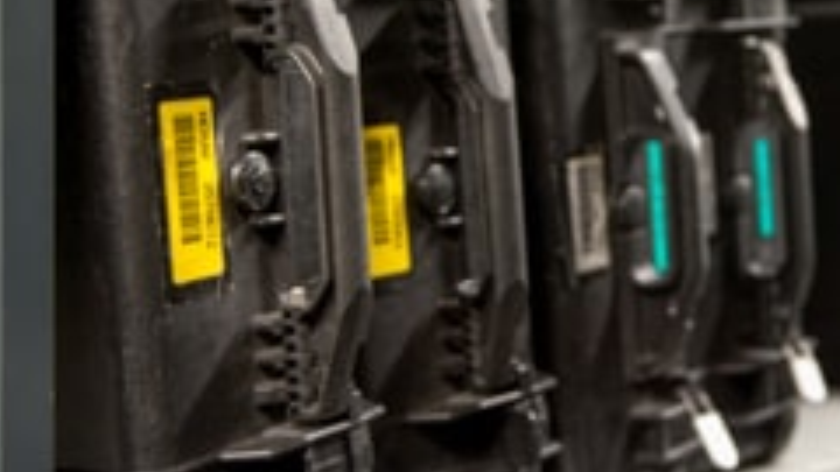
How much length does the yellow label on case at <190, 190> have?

0.09 m

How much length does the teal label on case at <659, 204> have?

0.08 m

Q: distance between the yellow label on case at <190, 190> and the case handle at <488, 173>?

0.21 m

